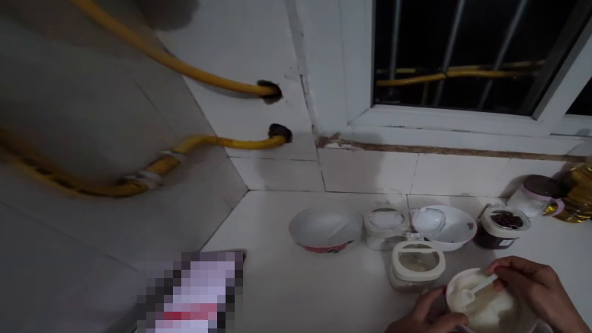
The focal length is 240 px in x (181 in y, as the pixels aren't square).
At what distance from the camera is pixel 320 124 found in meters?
0.498

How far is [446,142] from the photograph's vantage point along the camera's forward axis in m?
0.433

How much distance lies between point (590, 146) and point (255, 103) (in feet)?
2.104

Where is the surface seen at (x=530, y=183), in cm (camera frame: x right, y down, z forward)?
(48.3, 2.8, 38.0)

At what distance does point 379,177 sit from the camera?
0.513m

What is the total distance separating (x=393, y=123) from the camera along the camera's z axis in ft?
1.491

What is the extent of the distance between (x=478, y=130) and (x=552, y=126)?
0.508ft

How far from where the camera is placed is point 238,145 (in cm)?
52.8

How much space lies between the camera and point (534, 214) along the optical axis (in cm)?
36.7

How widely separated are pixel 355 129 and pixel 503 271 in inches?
16.03

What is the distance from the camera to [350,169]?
520mm

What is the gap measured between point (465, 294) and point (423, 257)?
109 mm

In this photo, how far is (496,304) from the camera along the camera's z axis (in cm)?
20.8

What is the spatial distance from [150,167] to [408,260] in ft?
1.274

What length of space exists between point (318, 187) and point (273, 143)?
0.152 meters

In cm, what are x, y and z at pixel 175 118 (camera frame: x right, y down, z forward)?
(-15.1, -8.1, 46.5)

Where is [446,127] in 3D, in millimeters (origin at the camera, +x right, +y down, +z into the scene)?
(272, -111, 424)

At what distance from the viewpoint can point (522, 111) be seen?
393 mm
